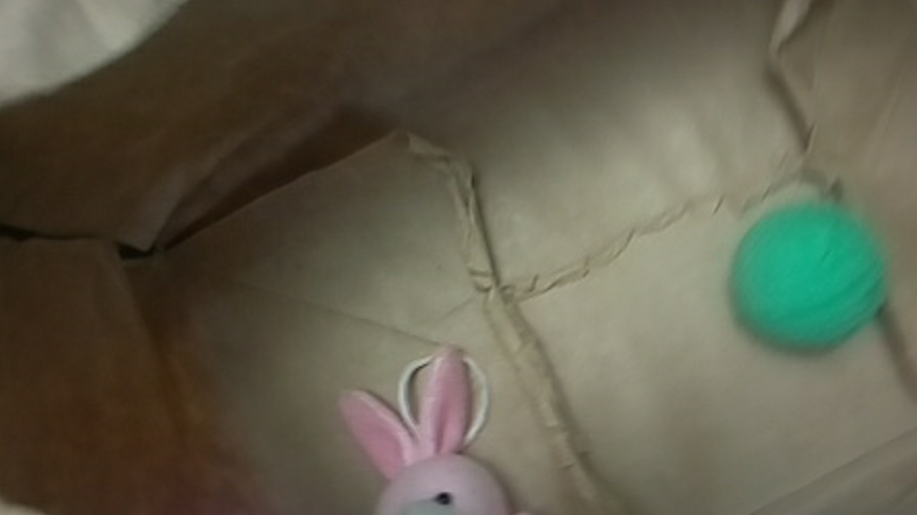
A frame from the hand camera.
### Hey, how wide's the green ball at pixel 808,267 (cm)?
4.0 cm

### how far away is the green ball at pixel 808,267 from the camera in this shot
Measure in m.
0.178 m

